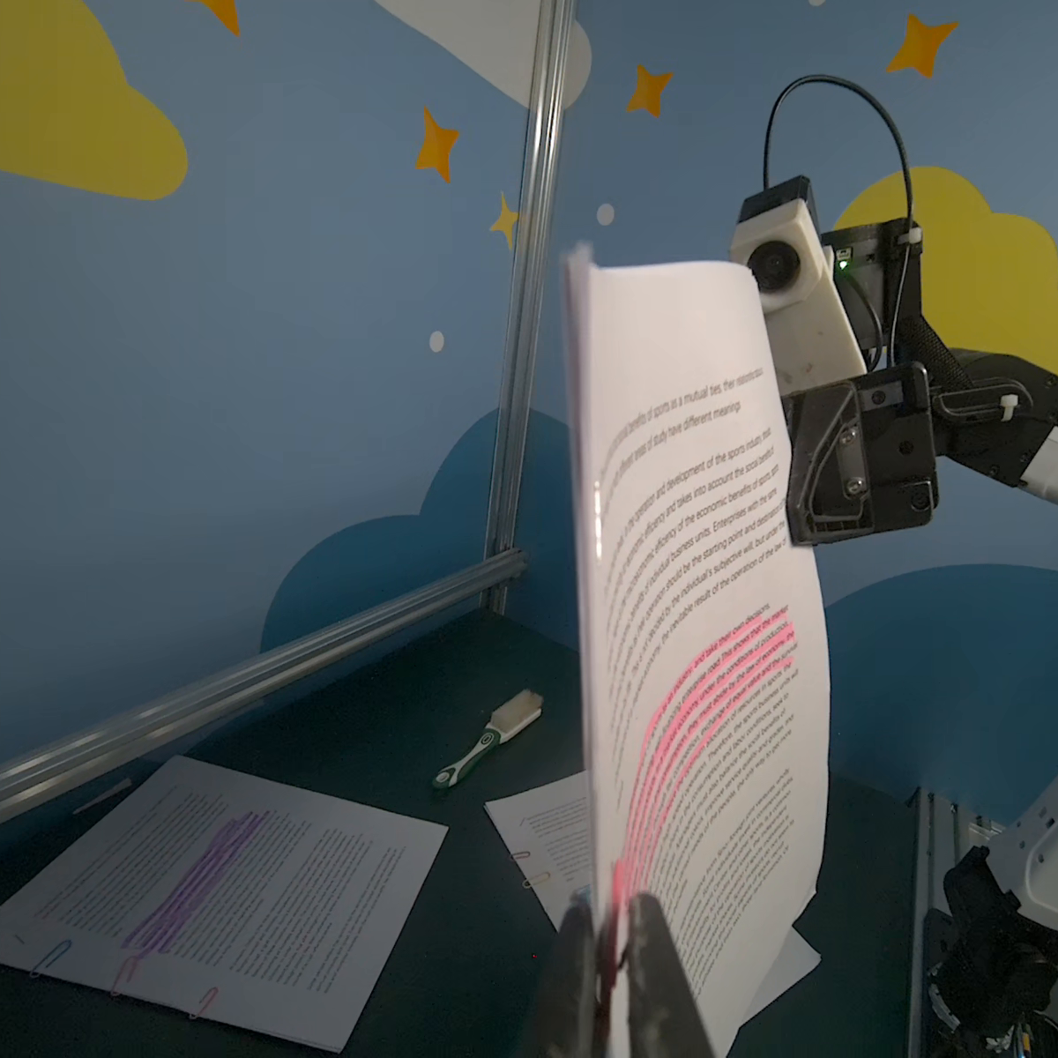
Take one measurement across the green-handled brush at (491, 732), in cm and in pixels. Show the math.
Physical span: about 16.8 cm
Edge pixels: (433, 780), (539, 695)
Span in pixels = sqrt((539 - 433)^2 + (780 - 695)^2) = 136 px
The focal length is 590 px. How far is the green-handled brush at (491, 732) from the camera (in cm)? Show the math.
Depth = focal length * physical span / span in pixels = 590 * 16.8 / 136 = 72.9 cm
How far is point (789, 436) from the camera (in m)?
0.257
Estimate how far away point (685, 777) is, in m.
0.171
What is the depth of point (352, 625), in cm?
71.9
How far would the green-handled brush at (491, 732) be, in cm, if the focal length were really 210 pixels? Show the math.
Depth = focal length * physical span / span in pixels = 210 * 16.8 / 136 = 25.9 cm
